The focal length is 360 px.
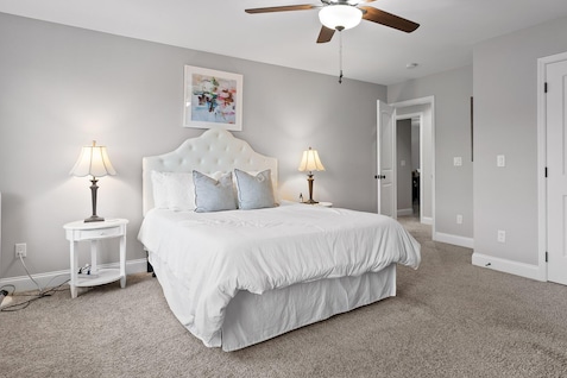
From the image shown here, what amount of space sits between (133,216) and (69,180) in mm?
679

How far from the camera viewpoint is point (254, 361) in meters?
2.09

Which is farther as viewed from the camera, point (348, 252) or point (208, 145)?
point (208, 145)

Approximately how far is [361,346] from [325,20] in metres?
2.09

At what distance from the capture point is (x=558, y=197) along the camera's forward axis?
3178 millimetres

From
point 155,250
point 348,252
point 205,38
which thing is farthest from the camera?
point 205,38

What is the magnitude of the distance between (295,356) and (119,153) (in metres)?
2.75

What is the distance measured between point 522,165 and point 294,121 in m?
2.78

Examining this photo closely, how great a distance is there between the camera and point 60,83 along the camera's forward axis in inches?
137

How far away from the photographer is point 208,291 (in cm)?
208

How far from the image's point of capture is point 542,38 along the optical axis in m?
3.17

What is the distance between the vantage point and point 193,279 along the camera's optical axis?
89.6 inches

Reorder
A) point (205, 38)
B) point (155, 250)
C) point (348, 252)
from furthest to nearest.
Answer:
point (205, 38) > point (155, 250) > point (348, 252)

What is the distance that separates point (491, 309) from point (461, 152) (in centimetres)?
273

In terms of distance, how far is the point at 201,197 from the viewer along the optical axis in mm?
3476

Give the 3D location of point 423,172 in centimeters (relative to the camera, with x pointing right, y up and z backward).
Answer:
(270, 31, -666)

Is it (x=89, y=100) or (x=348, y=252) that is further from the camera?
(x=89, y=100)

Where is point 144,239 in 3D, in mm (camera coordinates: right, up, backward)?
(-1315, -473, -3570)

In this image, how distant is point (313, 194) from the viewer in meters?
5.13

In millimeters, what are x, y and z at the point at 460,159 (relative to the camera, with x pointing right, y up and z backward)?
(2508, 414, -4849)

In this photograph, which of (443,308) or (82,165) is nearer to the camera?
(443,308)

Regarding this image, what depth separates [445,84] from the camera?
16.1 ft

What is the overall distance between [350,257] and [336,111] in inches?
127
